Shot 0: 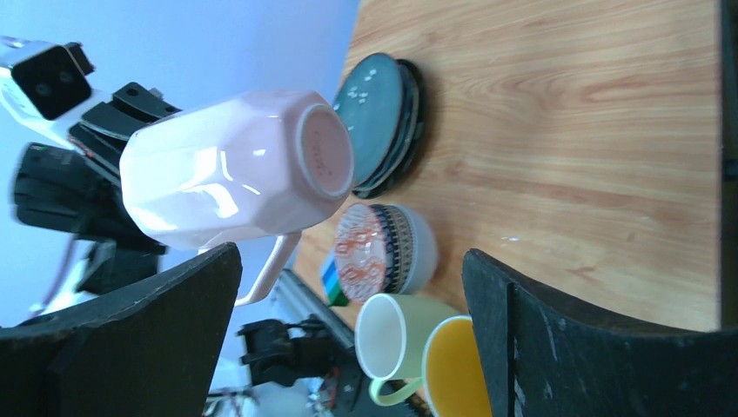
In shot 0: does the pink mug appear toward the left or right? Left
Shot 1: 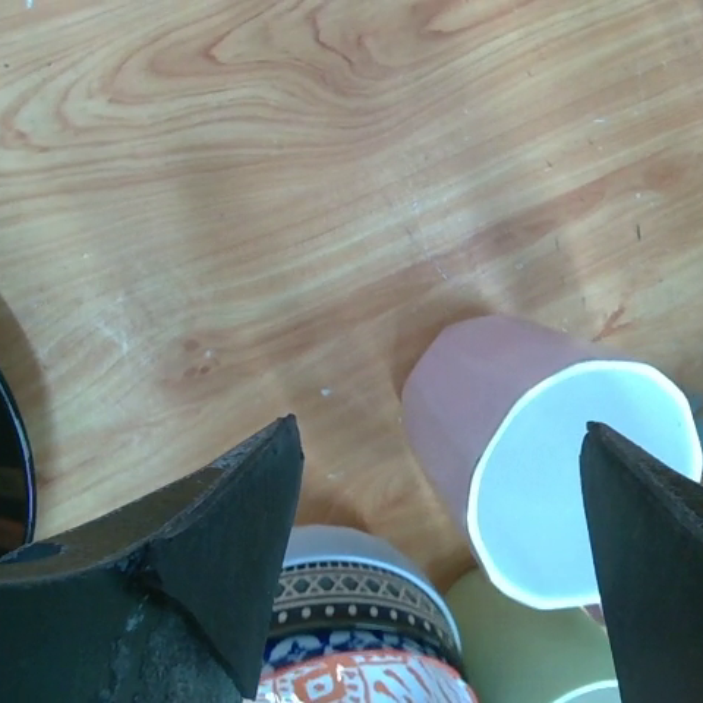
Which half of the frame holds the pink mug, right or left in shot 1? Right
